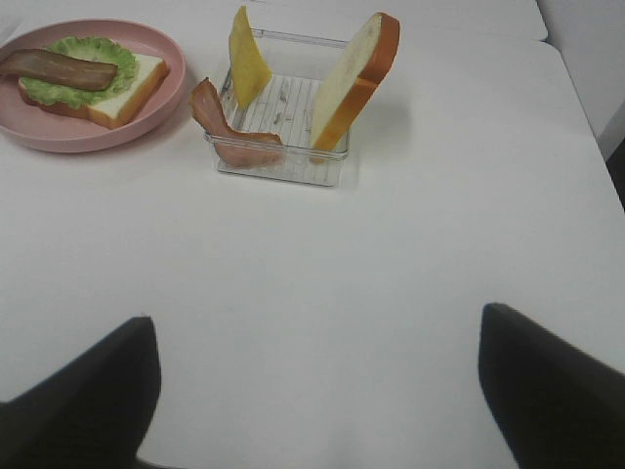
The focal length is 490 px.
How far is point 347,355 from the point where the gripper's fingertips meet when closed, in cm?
25.8

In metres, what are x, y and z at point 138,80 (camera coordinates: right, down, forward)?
(-0.183, -0.143, 0.516)

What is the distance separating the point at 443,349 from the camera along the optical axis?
1.230ft

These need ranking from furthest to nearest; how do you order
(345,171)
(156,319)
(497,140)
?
(497,140), (345,171), (156,319)

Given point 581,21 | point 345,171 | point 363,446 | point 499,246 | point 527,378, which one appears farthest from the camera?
point 581,21

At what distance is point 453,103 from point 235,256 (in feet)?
1.060

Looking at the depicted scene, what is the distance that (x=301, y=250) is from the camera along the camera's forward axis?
1.390 feet

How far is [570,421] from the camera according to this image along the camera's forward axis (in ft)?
0.275

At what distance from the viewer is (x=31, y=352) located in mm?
352

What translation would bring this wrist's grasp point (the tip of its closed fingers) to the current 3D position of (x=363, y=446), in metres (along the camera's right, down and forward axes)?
(0.034, 0.121, 0.207)

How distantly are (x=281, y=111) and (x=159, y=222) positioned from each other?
0.625ft

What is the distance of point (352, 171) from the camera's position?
489mm

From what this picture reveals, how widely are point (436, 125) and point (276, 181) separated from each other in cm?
19.6

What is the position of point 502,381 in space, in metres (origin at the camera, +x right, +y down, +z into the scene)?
(0.042, 0.036, 0.109)

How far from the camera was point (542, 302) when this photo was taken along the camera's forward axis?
40.8cm

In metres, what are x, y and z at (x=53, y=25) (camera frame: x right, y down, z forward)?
(-0.292, -0.215, 0.555)

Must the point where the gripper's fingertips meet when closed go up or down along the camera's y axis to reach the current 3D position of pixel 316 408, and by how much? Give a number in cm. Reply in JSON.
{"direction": "down", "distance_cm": 10.2}

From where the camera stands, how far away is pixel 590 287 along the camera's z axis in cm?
42.1

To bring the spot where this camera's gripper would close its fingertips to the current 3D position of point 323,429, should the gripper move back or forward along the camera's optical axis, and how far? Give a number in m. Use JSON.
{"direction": "forward", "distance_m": 0.211}

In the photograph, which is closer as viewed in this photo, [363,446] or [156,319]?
[363,446]

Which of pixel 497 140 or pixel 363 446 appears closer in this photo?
pixel 363 446

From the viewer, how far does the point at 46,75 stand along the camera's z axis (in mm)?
501

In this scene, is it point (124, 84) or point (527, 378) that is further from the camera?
point (124, 84)

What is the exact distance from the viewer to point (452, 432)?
0.337m

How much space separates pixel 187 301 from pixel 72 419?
1.028 feet

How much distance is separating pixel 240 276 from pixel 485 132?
1.046 feet

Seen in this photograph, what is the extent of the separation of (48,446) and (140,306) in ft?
1.065
